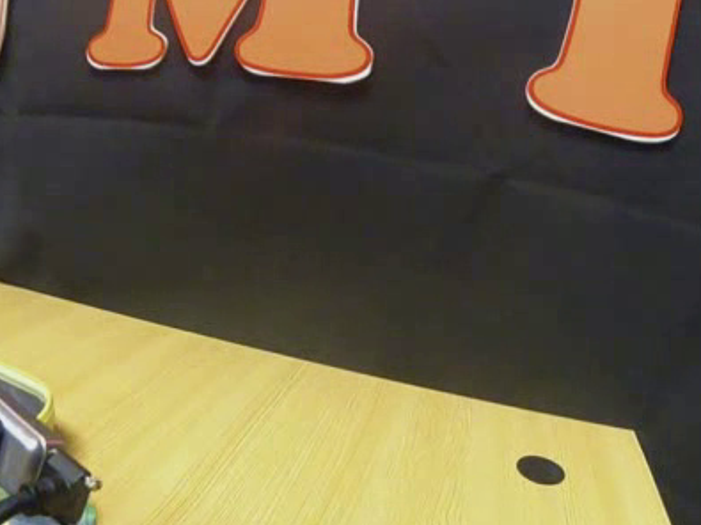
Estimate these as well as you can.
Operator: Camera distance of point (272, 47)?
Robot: Point (272, 47) sits about 0.565 m away.
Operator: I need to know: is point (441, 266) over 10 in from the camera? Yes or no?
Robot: Yes.
